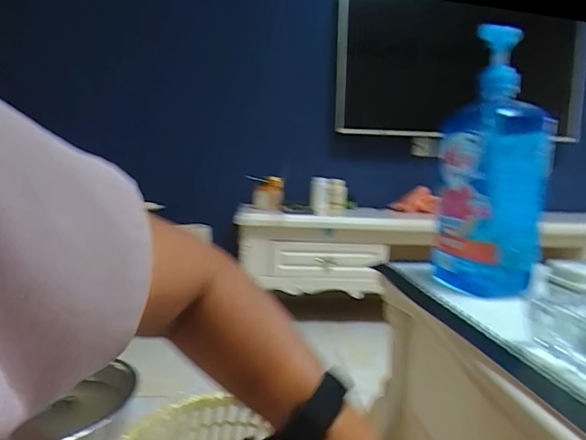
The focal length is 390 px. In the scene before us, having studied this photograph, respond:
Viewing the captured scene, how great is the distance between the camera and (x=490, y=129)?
430mm

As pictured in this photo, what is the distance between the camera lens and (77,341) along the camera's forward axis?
183 millimetres

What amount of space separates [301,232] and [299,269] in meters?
0.14

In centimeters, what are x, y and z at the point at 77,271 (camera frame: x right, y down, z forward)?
(-9.7, 2.3, 17.4)

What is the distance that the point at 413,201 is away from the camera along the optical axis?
5.152 feet

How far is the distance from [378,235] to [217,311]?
1.17 metres

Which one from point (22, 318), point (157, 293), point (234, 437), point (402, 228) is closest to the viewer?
point (22, 318)

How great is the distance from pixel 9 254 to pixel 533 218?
47.1 cm

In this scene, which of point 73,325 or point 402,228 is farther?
point 402,228

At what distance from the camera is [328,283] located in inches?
55.71

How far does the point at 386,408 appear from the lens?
1.827ft

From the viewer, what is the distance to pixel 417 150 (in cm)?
175.1

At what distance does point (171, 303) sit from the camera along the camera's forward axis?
10.66 inches

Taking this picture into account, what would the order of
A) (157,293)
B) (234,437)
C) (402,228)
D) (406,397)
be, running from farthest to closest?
(402,228) > (234,437) > (406,397) > (157,293)

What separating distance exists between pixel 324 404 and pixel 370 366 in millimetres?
1219

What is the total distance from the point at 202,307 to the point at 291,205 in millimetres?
1153

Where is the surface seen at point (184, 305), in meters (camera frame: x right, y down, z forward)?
(-0.077, 0.060, 0.274)

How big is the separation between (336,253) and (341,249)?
2.5 centimetres

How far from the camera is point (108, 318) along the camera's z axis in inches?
7.39

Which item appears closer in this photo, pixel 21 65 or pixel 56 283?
pixel 56 283

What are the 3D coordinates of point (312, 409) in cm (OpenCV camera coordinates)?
(1.4, 13.6, 27.7)

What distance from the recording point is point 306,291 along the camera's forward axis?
4.716 feet

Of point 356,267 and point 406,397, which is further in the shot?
point 356,267
